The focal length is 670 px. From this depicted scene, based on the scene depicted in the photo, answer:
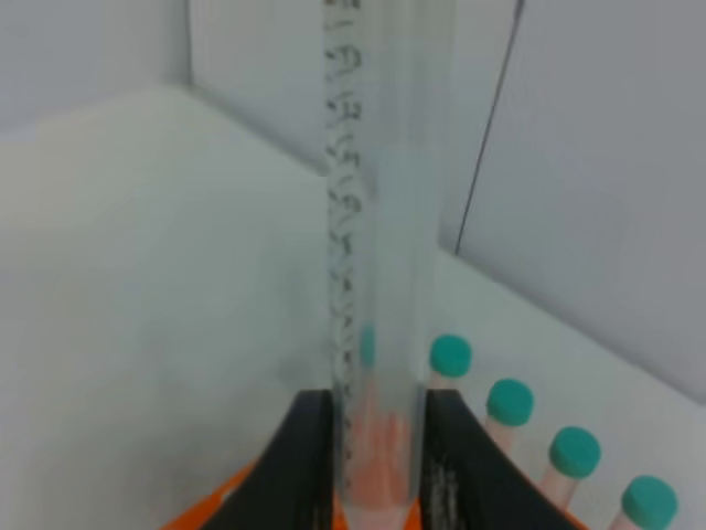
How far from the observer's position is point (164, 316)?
49.2cm

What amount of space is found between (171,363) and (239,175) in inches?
9.36

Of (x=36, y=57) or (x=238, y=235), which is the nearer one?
(x=238, y=235)

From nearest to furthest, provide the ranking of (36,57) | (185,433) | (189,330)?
(185,433)
(189,330)
(36,57)

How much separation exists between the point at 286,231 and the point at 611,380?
0.940 feet

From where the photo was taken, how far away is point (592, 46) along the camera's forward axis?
427 mm

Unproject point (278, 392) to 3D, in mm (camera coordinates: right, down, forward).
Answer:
(-52, 85, 451)

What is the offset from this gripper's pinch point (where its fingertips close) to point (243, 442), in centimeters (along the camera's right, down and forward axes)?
(-7.2, 7.9, 29.9)

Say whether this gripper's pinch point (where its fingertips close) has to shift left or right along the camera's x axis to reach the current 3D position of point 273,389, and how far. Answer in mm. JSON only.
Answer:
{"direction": "left", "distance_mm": 58}

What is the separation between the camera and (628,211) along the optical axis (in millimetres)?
444

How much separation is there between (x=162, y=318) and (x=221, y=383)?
7.5 cm

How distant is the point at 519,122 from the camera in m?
0.490

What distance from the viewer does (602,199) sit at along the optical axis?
45.8 cm

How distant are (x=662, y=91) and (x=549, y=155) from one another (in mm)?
90

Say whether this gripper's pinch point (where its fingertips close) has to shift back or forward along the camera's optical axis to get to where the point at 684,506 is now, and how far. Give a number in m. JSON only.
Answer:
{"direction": "back", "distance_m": 0.037}

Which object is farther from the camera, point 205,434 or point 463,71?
point 463,71

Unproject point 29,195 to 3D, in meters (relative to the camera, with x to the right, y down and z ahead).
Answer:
(-0.278, -0.060, 0.577)

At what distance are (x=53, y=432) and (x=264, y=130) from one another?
0.410 m

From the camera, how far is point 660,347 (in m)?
0.473

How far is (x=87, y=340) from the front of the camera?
46.7 cm

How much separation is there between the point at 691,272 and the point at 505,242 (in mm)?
146

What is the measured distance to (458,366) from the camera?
343 mm

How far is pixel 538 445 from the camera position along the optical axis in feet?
1.454

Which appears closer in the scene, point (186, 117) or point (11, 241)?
point (11, 241)

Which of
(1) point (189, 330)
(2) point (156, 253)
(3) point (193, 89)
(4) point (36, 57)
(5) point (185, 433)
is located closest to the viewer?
(5) point (185, 433)

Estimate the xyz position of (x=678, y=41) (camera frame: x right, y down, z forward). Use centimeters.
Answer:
(18.6, -12.9, 39.0)

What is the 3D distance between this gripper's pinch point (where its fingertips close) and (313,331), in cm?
37.9
